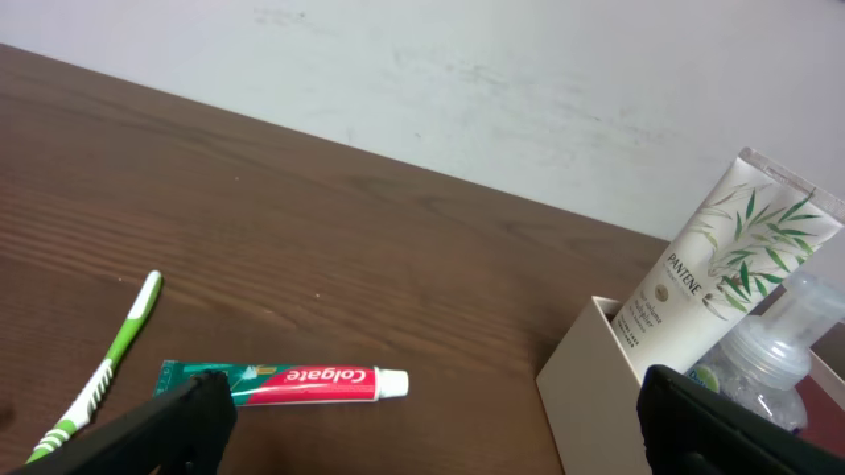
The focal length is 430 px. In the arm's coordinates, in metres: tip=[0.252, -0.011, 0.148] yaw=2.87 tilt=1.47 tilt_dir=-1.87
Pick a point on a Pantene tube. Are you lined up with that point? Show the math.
Pantene tube: at (763, 222)
Where the gripper would land if lowered straight down: below the image
Offset right in the image ≈ 0.163 m
Offset up in the image ≈ 0.117 m
Image right, in the arm's axes = (cos(yaw), sin(yaw)) = (cos(2.87), sin(2.87)) = (-0.963, 0.268)
Image up, in the arm's axes = (-sin(yaw), cos(yaw)) = (-0.268, -0.963)
Move = offset right × image right + offset up × image up = 0.163 × (-0.963, 0.268) + 0.117 × (-0.268, -0.963) = (-0.188, -0.069) m
Target = tip + move = (0.252, -0.011) + (-0.188, -0.069) = (0.064, -0.080) m
Length of the move = √((-0.188)² + (-0.069)²) = 0.200 m
Lined up (within 0.02 m)? 0.200 ≥ 0.02, so no
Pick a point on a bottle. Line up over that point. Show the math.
Bottle: at (753, 368)
Where the gripper would land if lowered straight down: below the image
Offset right in the image ≈ 0.208 m
Offset up in the image ≈ 0.100 m
Image right, in the arm's axes = (cos(yaw), sin(yaw)) = (cos(2.87), sin(2.87)) = (-0.963, 0.268)
Image up, in the arm's axes = (-sin(yaw), cos(yaw)) = (-0.268, -0.963)
Move = offset right × image right + offset up × image up = 0.208 × (-0.963, 0.268) + 0.100 × (-0.268, -0.963) = (-0.227, -0.041) m
Target = tip + move = (0.252, -0.011) + (-0.227, -0.041) = (0.025, -0.052) m
Length of the move = √((-0.227)² + (-0.041)²) = 0.231 m
Lined up before moving (within 0.02 m)? 0.231 ≥ 0.02, so no
